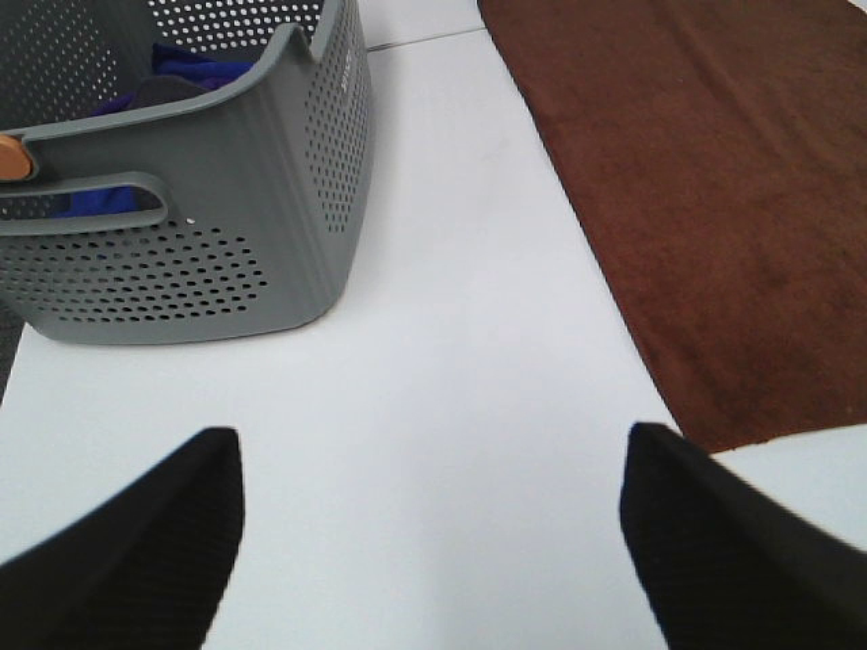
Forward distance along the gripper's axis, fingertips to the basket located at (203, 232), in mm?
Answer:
~215 millimetres
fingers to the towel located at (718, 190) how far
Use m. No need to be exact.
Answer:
~0.35 metres
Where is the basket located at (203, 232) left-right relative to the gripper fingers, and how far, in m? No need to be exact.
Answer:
Left 0.11 metres
